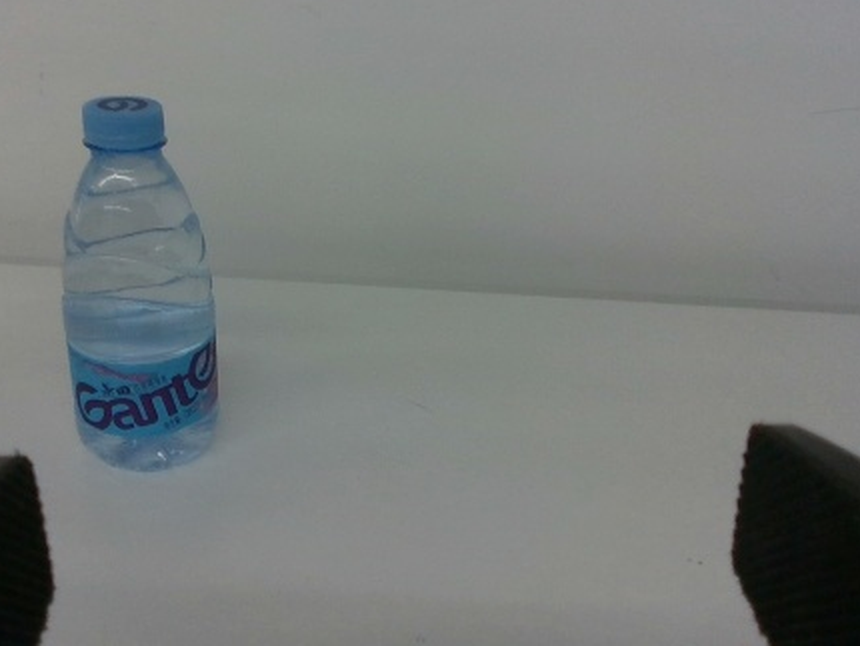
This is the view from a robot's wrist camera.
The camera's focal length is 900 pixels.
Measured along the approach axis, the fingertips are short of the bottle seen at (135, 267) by 266mm.
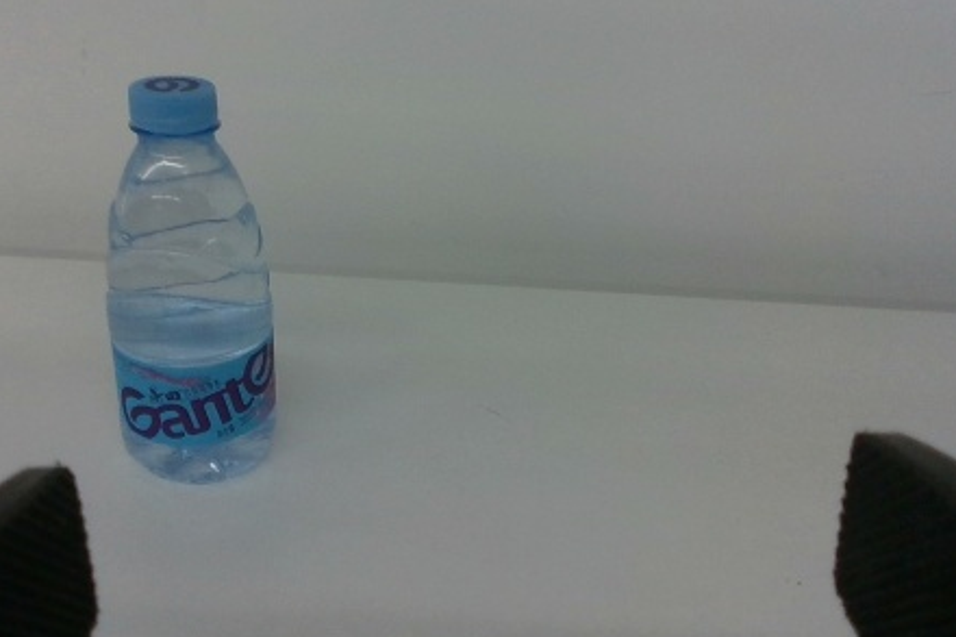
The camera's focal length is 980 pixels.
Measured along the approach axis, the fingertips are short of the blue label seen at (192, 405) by 266mm.
